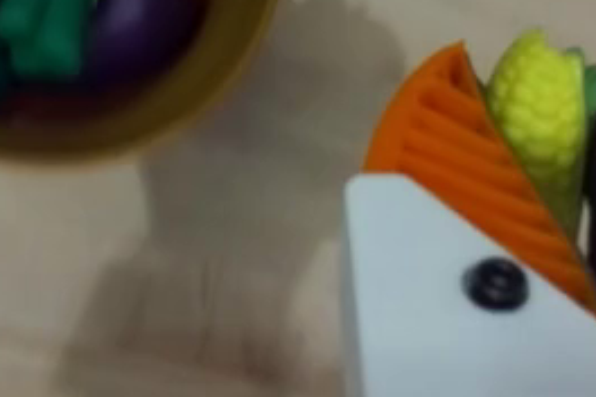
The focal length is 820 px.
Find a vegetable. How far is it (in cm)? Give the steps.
Location: (147, 12)
Edge pixels: (97, 9), (188, 42)
Span in pixels = sqrt((188 - 97)^2 + (42 - 9)^2) = 97 px
Actual span ≈ 3.6 cm
Depth = focal length * actual span / span in pixels = 820 * 3.6 / 97 = 30.4 cm
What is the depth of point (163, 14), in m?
0.309
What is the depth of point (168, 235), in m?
0.347
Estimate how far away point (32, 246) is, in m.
0.330
